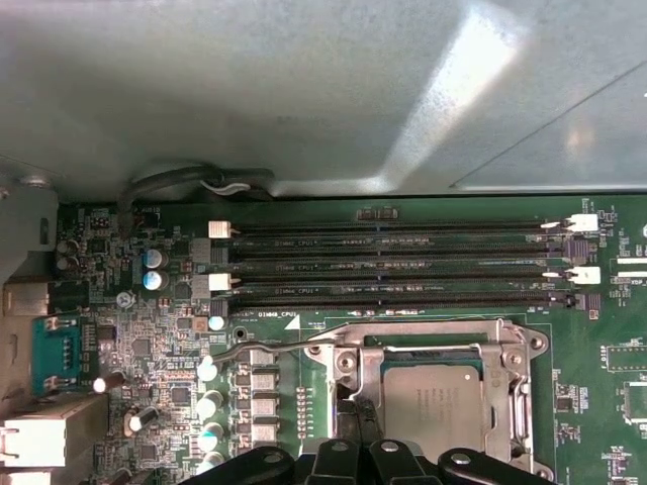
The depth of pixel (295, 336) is 17 cm.
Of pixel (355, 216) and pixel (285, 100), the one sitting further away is pixel (355, 216).
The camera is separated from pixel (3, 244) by 12 cm.
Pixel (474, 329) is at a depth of 17 cm.
